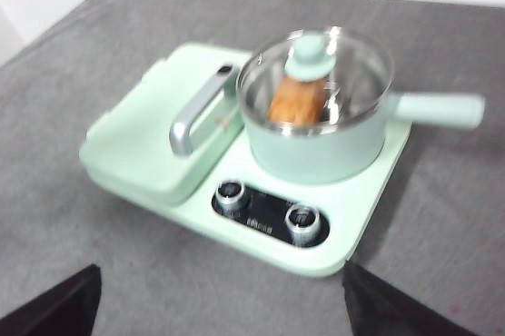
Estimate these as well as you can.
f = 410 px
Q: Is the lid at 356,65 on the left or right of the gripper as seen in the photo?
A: right
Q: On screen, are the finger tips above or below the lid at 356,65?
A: below
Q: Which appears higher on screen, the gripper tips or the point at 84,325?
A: the gripper tips
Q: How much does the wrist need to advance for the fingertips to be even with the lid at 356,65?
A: 0.360 m
